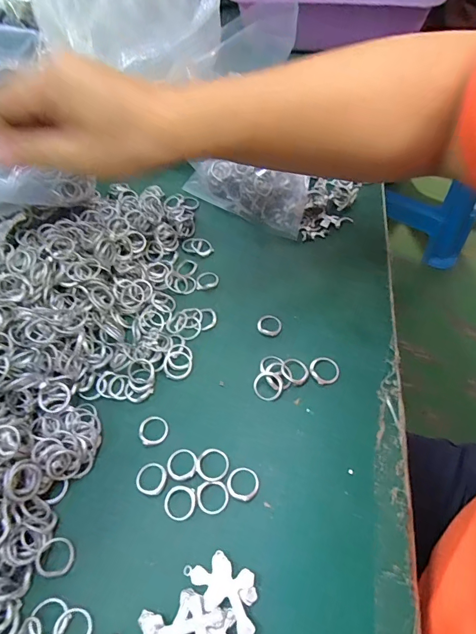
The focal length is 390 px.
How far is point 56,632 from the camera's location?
225 mm

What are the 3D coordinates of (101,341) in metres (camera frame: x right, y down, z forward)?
(-0.116, 0.021, 0.334)

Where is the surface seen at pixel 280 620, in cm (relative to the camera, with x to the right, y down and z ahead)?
(2.5, 17.5, 22.6)

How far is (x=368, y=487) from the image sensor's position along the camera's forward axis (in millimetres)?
262

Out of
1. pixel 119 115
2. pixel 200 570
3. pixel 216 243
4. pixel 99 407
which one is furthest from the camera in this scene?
pixel 216 243

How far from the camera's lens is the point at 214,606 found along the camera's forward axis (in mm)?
228

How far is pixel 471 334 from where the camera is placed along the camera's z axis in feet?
3.570

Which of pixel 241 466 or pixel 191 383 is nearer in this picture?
pixel 241 466

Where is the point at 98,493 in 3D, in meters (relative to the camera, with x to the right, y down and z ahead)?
(-0.096, 0.122, 0.270)

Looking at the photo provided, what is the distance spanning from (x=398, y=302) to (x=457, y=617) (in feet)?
3.331

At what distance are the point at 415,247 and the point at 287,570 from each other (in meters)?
1.164

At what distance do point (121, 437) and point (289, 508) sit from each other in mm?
129

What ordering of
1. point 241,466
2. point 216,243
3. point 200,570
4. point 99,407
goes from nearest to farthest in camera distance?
1. point 200,570
2. point 241,466
3. point 99,407
4. point 216,243

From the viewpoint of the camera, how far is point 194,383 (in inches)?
12.29

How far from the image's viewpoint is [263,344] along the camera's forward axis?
32.7 cm

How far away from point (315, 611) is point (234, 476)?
3.47 inches

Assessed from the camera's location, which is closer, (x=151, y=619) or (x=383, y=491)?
(x=151, y=619)

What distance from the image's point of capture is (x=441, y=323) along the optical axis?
1.114 metres

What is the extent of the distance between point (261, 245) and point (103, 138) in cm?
20.4

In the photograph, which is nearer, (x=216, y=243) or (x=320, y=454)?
(x=320, y=454)

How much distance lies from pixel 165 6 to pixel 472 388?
1041 mm

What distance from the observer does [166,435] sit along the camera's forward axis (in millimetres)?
289

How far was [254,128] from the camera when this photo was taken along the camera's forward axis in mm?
235
